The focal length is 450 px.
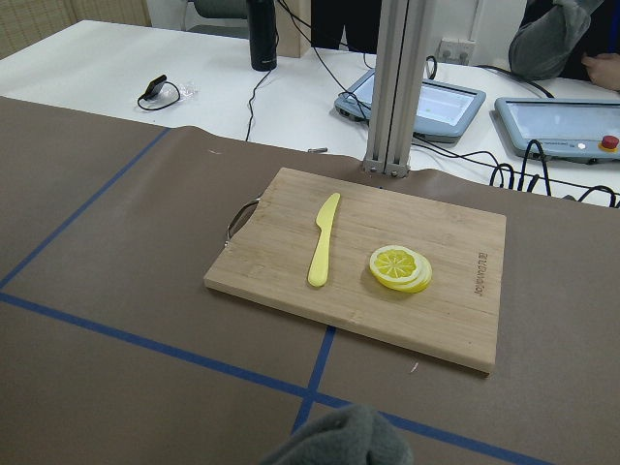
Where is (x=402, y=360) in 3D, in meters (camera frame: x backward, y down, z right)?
(-0.462, 0.134, 0.094)

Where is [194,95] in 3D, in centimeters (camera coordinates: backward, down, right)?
(-111.8, -33.9, -29.2)

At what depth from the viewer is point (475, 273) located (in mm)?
527

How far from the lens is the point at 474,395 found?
1.424 ft

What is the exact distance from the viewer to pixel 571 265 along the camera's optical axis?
1.827ft

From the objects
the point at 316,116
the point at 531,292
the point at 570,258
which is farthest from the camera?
the point at 316,116

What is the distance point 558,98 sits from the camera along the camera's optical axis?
40.92 inches

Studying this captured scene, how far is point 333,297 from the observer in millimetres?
502

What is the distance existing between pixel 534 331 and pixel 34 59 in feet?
4.74

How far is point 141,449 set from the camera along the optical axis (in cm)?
39.7

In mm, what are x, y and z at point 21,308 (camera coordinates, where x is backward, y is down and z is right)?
(-511, 89, -331)

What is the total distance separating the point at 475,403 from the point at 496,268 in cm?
17.2

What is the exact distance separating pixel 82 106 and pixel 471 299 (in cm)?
100.7

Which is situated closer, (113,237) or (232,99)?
(113,237)

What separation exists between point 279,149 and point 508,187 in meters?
0.40

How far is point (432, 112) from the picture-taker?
992 mm

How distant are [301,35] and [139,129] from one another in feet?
2.12

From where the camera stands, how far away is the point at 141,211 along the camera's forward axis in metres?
0.64

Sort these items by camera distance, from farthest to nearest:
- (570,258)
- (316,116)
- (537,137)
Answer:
(316,116) > (537,137) > (570,258)

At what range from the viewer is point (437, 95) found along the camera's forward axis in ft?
3.44

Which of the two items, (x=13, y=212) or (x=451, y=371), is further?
(x=13, y=212)

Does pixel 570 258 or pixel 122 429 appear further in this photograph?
pixel 570 258

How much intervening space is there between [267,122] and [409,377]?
723mm
